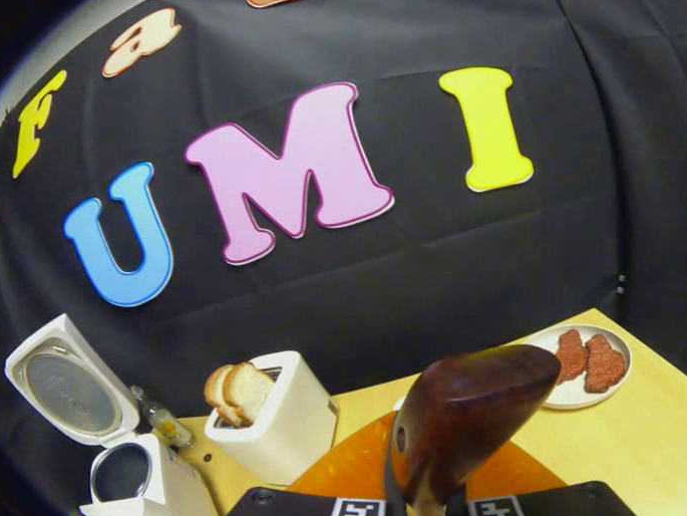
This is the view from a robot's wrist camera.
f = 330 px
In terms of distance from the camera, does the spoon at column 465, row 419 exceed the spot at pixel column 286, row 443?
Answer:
no
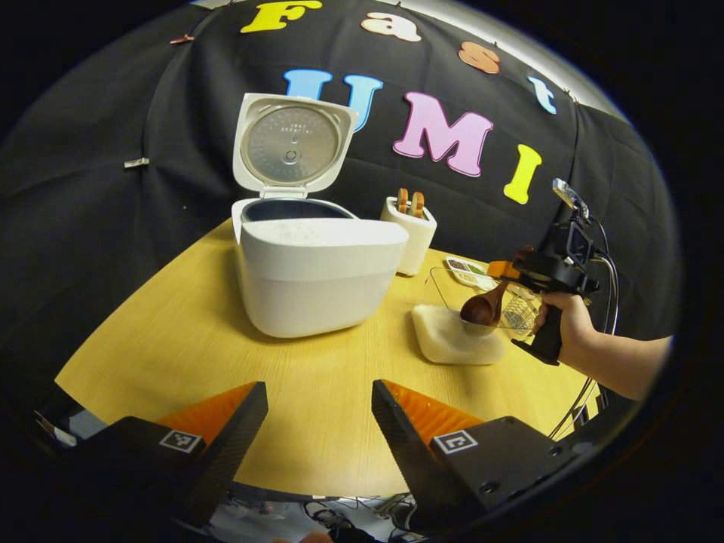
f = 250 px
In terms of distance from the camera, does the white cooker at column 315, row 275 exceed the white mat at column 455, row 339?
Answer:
no
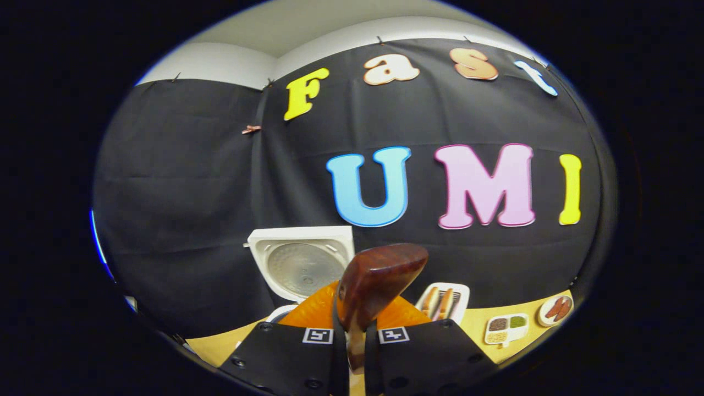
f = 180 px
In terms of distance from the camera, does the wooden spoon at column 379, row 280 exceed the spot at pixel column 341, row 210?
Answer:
no
